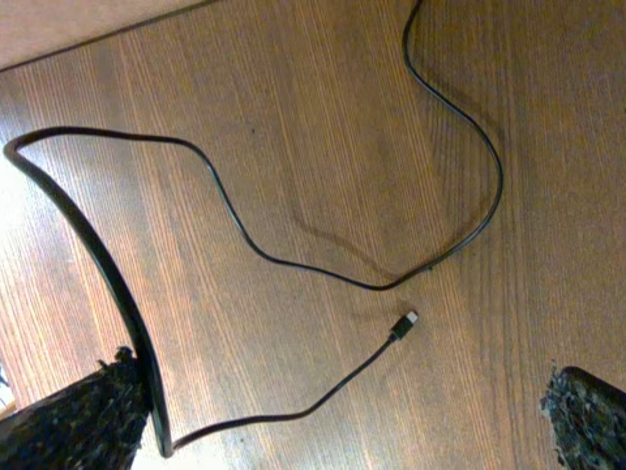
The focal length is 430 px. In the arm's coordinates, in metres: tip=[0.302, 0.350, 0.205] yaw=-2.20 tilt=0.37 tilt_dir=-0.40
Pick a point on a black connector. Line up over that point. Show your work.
Black connector: at (406, 321)
Where the gripper would land: (383, 254)
Offset right in the image ≈ 0.017 m
Offset up in the image ≈ -0.049 m
Image right, in the arm's axes = (cos(yaw), sin(yaw)) = (cos(-2.20), sin(-2.20)) = (-0.589, -0.808)
Image up, in the arm's axes = (-sin(yaw), cos(yaw)) = (0.808, -0.589)
Move = offset right × image right + offset up × image up = 0.017 × (-0.589, -0.808) + (-0.049) × (0.808, -0.589) = (-0.050, 0.015) m
Target = tip + move = (0.302, 0.350) + (-0.050, 0.015) = (0.252, 0.365) m
Length of the move = √((-0.050)² + 0.015²) = 0.052 m
Lined up before moving (within 0.02 m)? 0.052 ≥ 0.02, so no
